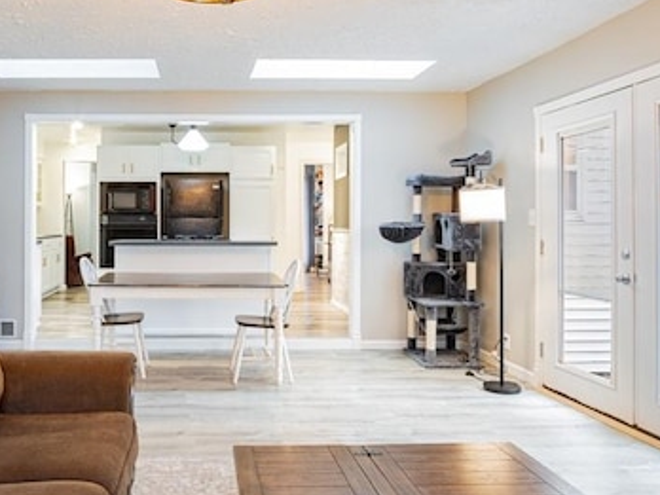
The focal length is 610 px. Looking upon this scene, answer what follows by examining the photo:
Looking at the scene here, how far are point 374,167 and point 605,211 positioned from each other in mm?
2193

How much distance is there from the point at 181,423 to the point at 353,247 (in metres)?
2.73

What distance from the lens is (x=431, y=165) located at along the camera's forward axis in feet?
19.4

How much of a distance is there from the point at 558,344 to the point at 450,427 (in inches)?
50.1

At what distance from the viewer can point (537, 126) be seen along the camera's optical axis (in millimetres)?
4791

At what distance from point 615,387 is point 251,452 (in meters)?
2.71

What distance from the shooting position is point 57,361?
235 centimetres

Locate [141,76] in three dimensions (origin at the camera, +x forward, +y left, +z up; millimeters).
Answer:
(4861, 1564, 1418)

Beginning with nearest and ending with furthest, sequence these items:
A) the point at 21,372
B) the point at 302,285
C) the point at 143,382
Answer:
the point at 21,372, the point at 143,382, the point at 302,285

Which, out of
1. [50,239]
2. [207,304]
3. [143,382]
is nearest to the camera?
[143,382]

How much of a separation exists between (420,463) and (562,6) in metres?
2.77

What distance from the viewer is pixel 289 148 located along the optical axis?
912cm

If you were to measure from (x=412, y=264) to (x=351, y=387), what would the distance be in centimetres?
147

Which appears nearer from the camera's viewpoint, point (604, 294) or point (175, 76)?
point (604, 294)

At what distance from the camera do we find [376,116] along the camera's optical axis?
227 inches

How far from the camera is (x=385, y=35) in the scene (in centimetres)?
402

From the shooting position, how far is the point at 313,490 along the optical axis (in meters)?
1.81

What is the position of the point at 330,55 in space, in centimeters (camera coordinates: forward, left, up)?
(447, 1, 139)

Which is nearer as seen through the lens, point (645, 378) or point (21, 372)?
point (21, 372)

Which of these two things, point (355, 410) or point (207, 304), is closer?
point (355, 410)

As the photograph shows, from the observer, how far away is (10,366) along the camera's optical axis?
2.29 metres

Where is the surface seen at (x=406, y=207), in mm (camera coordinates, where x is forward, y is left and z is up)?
(5882, -676, 373)

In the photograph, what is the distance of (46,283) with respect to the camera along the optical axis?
8.27 meters
